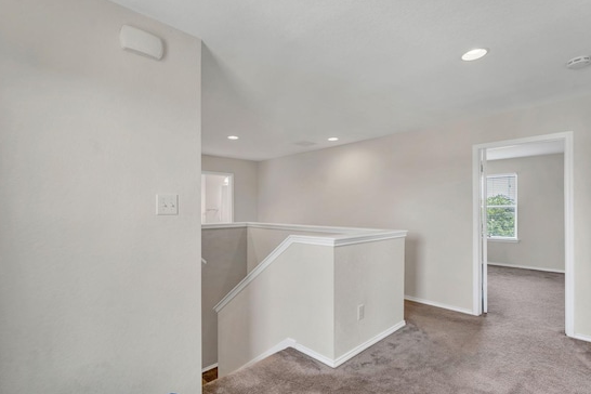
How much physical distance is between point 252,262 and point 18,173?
131 inches

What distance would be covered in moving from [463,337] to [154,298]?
278 centimetres

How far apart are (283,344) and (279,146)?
3.28m

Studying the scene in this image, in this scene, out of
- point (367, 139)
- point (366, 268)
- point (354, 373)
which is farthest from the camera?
point (367, 139)

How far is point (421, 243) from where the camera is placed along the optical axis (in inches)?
157

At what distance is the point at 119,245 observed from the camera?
4.95 feet

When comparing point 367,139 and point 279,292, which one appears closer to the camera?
point 279,292

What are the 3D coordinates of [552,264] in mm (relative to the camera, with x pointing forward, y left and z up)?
(5947, -5002, -1328)

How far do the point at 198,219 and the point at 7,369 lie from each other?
1.05m

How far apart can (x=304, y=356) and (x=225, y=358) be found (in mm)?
1512

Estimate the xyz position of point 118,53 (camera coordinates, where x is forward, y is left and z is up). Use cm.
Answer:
(155, 91, 73)

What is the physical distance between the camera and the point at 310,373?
217cm

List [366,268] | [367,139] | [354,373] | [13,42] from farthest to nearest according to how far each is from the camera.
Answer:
[367,139] → [366,268] → [354,373] → [13,42]

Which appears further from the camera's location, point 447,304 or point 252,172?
point 252,172

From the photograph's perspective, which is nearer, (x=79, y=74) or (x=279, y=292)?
(x=79, y=74)

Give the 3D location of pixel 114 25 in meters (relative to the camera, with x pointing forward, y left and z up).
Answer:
(1.54, 0.92, 0.87)

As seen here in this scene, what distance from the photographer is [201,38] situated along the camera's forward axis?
1.88 meters

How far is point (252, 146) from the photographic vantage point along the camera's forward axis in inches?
200

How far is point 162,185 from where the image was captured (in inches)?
65.6

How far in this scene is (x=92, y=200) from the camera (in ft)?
4.71

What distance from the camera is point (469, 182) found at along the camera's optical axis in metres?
3.58

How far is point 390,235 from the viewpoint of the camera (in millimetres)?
2957

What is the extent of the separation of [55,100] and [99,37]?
1.28 ft
